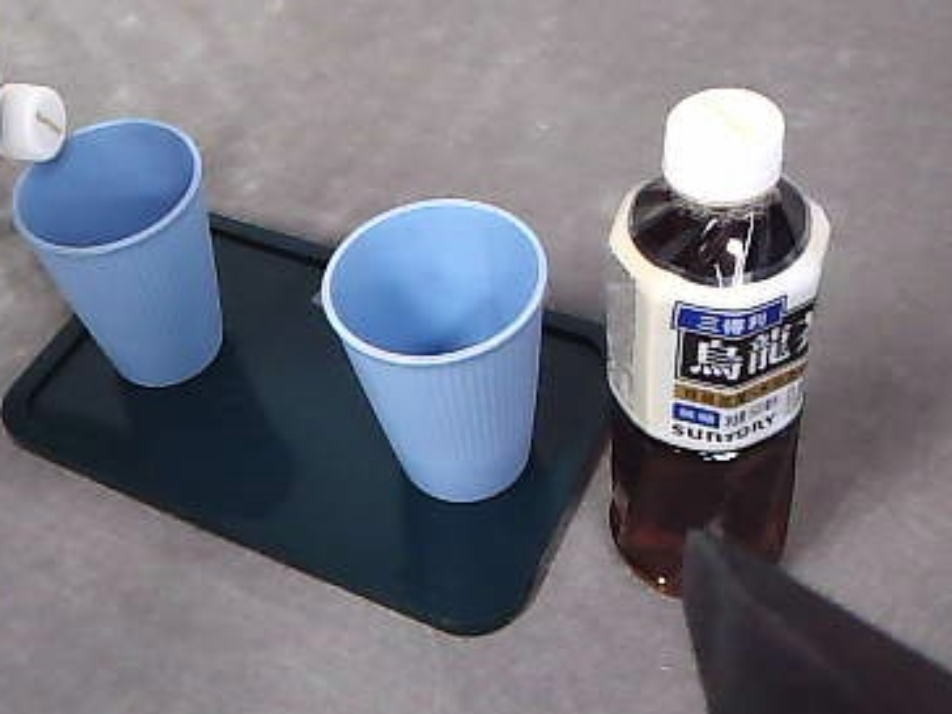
The tray near (x=262, y=451) and the bottle: which one is closer to the gripper's fingertips?
=> the bottle
what sideways direction should the cup move in to be centred in the image horizontally?
=> right
Moving the cup so it sits at the bottle: farther from the camera, or closer to the camera?
=> closer
In screen terms, is the tray near (x=262, y=451) up or down from the cup?
=> down
